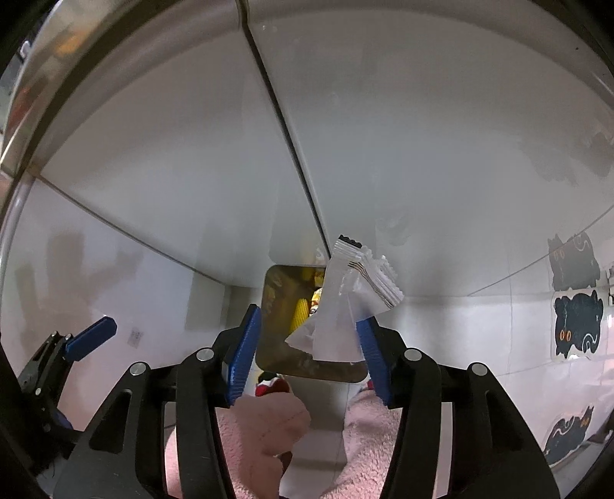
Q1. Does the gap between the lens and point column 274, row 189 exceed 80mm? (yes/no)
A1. Yes.

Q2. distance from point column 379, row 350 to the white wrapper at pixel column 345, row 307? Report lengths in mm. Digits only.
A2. 26

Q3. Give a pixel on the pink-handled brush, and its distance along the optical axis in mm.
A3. Not in frame.

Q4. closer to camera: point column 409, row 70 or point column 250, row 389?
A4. point column 409, row 70

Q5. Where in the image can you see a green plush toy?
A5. Not in the image.

